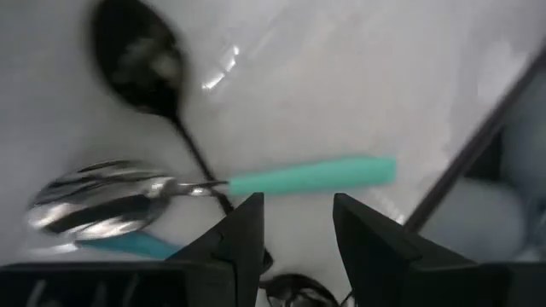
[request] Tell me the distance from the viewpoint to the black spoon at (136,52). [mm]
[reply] ~123mm
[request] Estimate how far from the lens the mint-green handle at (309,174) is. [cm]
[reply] ~17.7cm
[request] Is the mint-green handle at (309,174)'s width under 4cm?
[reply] Yes
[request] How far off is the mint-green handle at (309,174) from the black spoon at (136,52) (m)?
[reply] ~0.115m
